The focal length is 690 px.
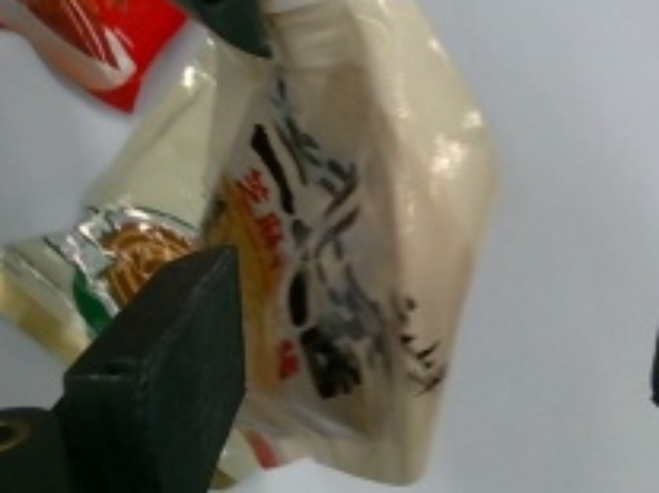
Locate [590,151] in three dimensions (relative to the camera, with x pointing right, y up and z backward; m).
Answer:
(0.134, 0.049, -0.344)

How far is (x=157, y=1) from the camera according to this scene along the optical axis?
301 mm

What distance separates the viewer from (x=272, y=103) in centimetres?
11.5

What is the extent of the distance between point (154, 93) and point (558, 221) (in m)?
0.193

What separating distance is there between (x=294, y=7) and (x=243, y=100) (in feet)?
0.083

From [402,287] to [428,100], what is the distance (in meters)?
0.026

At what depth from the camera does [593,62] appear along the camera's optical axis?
0.367m

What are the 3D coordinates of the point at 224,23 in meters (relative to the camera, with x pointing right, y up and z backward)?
(-0.014, 0.031, -0.098)

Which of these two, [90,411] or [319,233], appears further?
[319,233]

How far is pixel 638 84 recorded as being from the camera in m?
0.369

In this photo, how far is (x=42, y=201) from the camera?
0.278 m

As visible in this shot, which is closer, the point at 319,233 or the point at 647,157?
the point at 319,233

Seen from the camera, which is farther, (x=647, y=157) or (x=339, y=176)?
(x=647, y=157)

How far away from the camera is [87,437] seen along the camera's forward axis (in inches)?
2.79

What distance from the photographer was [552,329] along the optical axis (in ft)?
0.994

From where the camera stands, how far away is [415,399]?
0.103 metres
